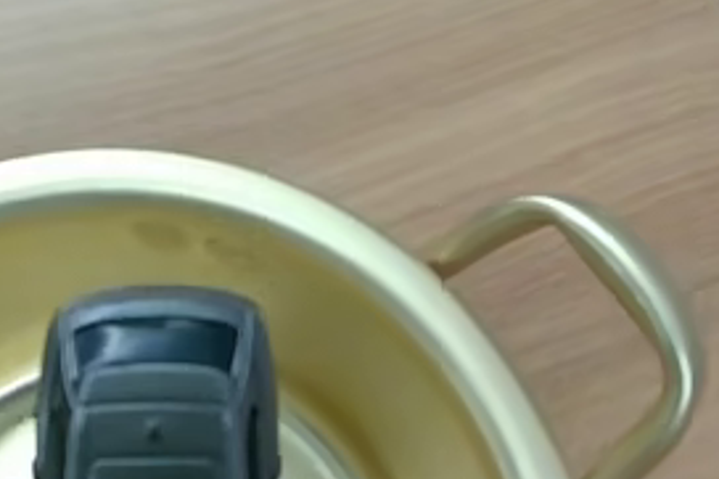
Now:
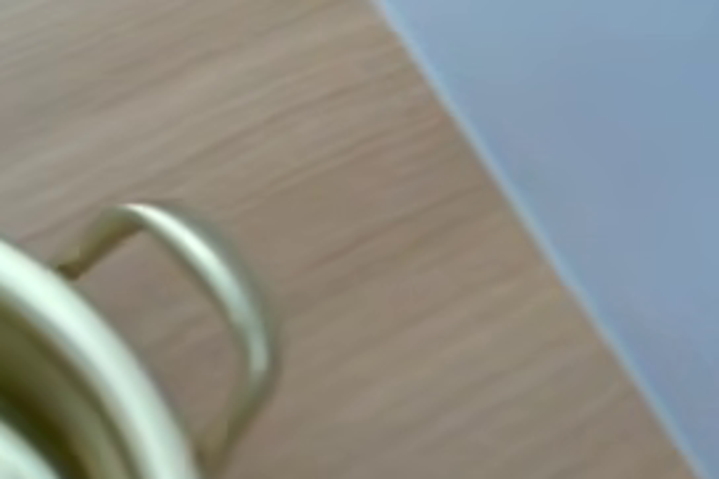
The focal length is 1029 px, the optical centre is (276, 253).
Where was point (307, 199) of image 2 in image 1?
[654, 225]
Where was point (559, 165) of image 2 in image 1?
out of view
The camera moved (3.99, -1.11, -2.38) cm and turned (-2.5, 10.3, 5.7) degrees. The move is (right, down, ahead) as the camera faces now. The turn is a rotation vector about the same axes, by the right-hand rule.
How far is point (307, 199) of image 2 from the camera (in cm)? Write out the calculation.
Match in image 1: (654, 225)
Lens distortion: small
Corrected for the turn = (654, 225) rotated by (2.5, -10.3, -5.7) degrees = (450, 155)
Disparity in x = 450 - 307 = 143 px
Pixels from centre = 450 - 276 = 174 px
Depth = (focal length × move right - pixels from centre × move ahead) / disparity = (1029 × 3.99 - 174 × (-2.38)) / 143 = (4105.71 - (-414.12)) / 143 = 4519.83 / 143 = 31.6 cm
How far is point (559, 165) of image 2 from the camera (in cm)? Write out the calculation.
Match in image 1: out of view, so can't triangulate
Depth ≈ 29.5 cm
